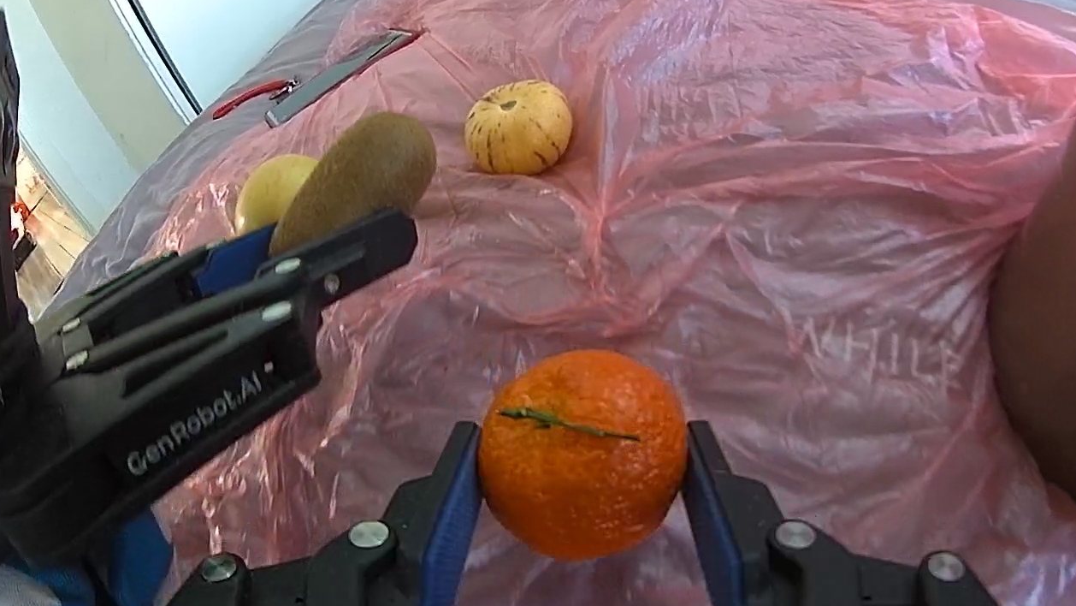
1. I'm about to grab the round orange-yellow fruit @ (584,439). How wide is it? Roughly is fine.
4 cm
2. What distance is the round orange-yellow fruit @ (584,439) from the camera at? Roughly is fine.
10 cm
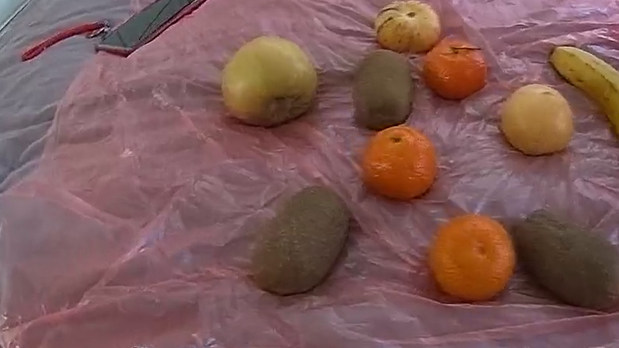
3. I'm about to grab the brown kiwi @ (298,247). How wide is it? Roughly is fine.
4 cm
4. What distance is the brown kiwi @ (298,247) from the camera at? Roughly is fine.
24 cm
